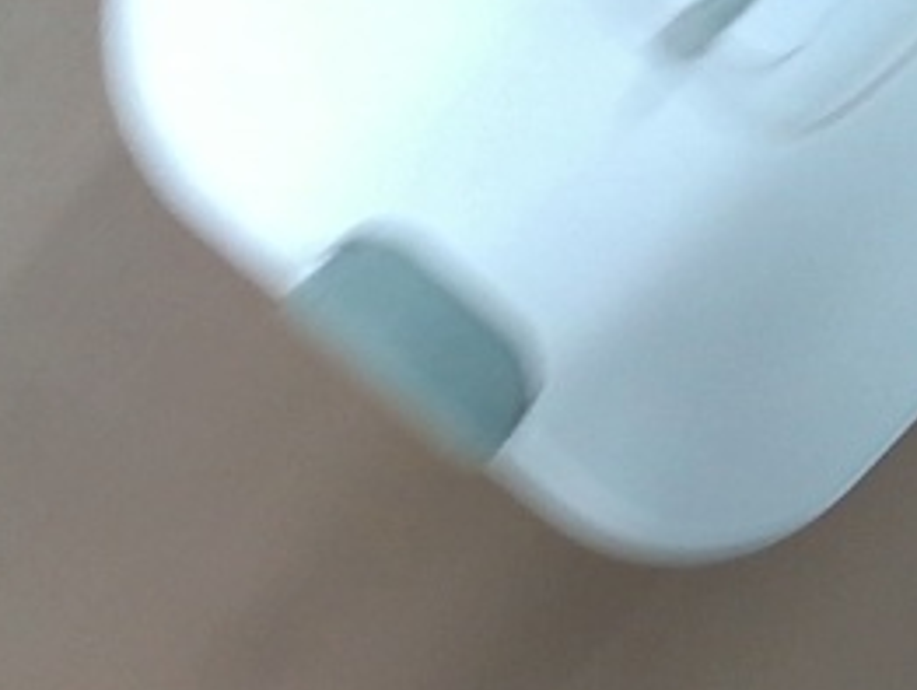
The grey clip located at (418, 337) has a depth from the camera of 0.33 m.
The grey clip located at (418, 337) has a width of 0.03 m.
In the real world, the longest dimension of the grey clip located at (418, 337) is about 0.06 m.
